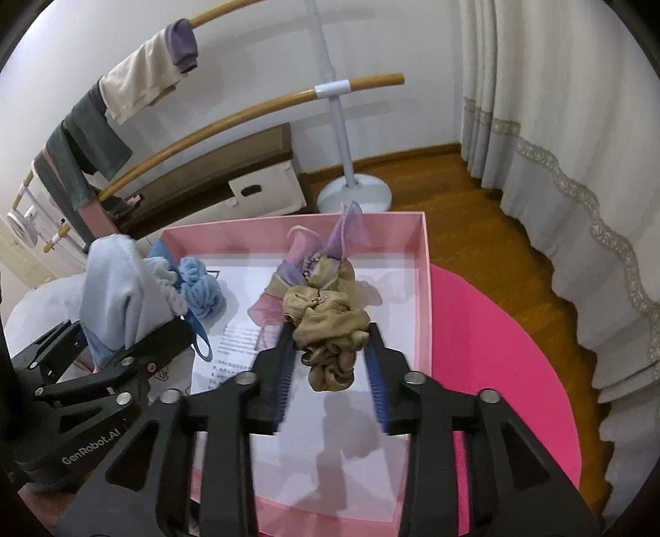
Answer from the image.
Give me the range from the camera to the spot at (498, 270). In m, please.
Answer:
About 0.935 m.
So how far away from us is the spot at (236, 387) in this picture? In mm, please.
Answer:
Maybe 70 mm.
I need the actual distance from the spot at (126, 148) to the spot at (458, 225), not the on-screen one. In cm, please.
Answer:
Roughly 159.9 cm in a straight line.
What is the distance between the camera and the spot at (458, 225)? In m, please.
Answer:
Estimated at 1.110 m.
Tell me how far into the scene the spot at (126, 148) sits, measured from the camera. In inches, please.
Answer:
Maybe 30.5 in.
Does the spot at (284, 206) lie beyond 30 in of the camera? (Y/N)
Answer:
Y
